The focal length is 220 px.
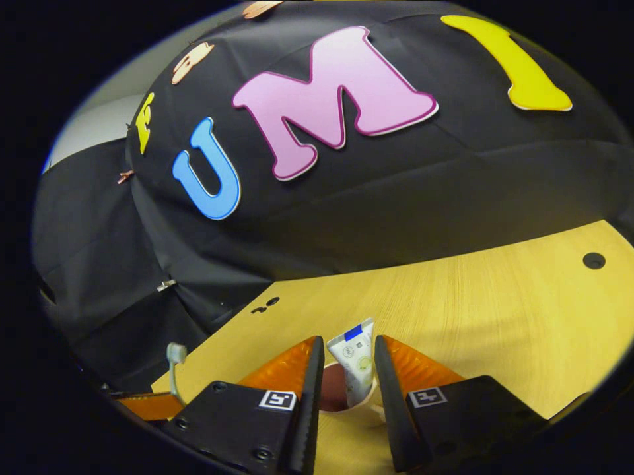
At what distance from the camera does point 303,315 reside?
480 mm

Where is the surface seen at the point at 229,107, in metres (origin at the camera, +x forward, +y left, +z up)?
(0.398, 0.231, 0.365)

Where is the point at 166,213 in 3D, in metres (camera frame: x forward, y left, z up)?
(0.847, 0.756, 0.139)

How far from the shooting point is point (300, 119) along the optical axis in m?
0.356

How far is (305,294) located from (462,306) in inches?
16.70

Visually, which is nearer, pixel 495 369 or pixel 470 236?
pixel 495 369

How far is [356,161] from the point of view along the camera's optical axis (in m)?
0.365

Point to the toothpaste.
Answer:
(356,369)

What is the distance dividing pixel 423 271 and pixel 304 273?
37.9 centimetres

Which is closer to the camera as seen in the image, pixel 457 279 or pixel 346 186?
pixel 457 279

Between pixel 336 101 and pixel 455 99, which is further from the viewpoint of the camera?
pixel 336 101

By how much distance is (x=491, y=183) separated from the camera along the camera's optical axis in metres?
0.264

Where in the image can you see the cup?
(339,396)

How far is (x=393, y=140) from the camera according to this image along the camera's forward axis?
31.1 cm

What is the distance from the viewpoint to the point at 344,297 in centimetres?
47.2

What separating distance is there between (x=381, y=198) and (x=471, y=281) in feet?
0.805

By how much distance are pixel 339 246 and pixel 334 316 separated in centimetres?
19.7

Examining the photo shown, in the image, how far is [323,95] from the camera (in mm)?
310

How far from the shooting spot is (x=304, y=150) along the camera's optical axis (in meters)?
0.393
